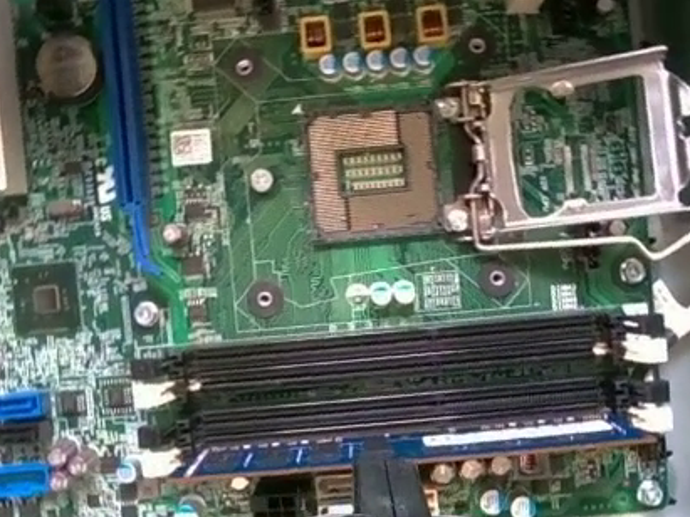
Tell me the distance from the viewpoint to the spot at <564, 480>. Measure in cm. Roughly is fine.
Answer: approx. 21cm
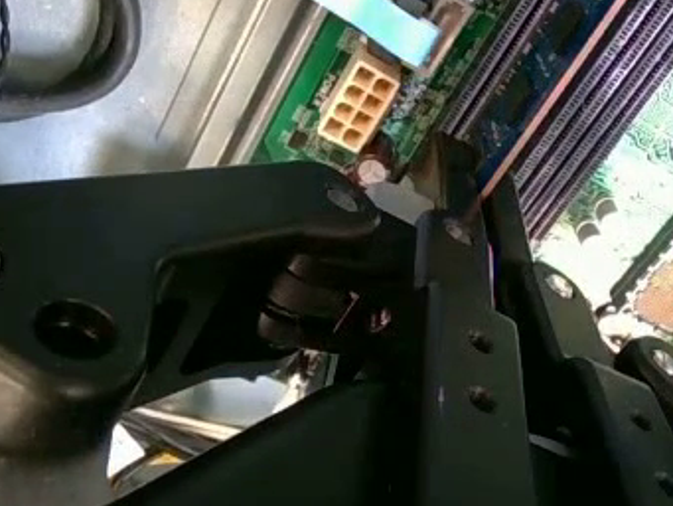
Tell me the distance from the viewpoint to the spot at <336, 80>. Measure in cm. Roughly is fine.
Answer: approx. 17cm
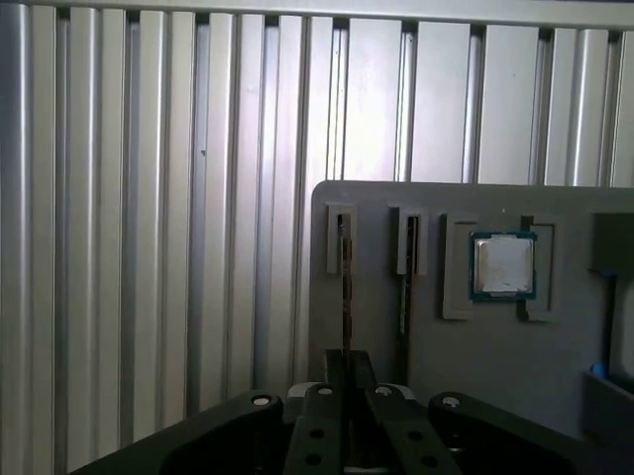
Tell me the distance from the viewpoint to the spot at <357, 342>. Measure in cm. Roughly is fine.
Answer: approx. 22cm
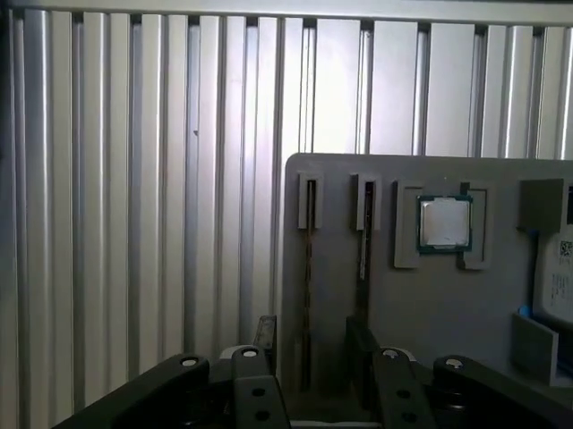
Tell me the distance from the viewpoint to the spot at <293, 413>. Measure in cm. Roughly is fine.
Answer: approx. 25cm
